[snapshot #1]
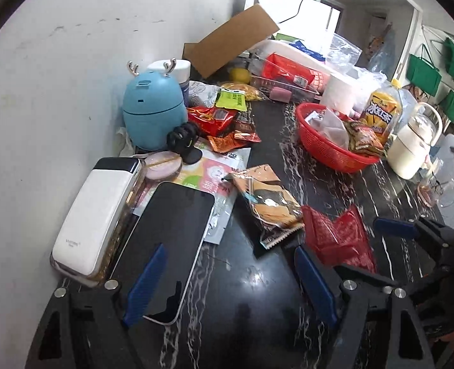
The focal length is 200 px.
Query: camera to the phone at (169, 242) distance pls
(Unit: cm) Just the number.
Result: 17.3
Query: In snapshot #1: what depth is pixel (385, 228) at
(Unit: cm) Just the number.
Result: 15.8
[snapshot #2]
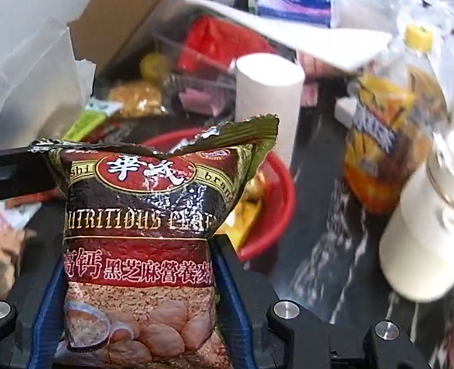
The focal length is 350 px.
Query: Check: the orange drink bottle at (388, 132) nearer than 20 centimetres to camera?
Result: no
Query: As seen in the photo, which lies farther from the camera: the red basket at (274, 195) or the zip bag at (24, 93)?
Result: red basket
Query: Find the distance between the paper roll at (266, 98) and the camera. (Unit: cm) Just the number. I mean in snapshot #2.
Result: 34.0
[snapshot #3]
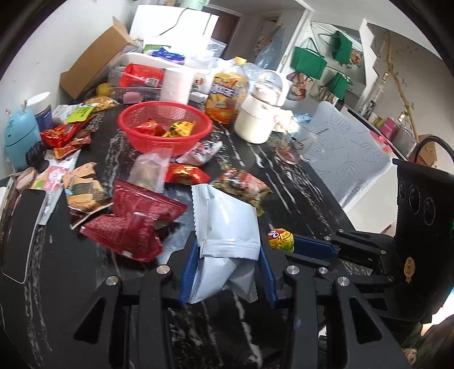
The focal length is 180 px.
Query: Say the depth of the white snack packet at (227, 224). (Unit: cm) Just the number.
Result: 10.0
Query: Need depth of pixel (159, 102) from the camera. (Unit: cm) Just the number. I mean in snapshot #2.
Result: 50.7
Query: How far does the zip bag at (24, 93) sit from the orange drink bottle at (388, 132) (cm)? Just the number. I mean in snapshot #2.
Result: 31.3
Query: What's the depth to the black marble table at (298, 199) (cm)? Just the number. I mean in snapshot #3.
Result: 34.5
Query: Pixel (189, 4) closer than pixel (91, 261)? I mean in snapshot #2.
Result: no
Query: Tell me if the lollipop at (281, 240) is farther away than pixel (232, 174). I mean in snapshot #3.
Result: no
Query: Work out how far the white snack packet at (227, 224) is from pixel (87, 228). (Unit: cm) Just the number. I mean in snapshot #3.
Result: 14.2
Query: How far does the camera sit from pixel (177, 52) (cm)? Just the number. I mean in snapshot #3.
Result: 54.6
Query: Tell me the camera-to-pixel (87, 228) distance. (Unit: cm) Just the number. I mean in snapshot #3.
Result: 12.9
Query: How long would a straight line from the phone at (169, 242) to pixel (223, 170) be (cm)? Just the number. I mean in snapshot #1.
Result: 11.9
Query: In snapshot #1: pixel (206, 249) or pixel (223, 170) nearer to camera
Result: pixel (206, 249)
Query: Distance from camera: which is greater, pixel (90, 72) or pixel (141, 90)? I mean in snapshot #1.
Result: pixel (141, 90)
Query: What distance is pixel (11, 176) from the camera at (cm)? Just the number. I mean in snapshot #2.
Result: 10.2
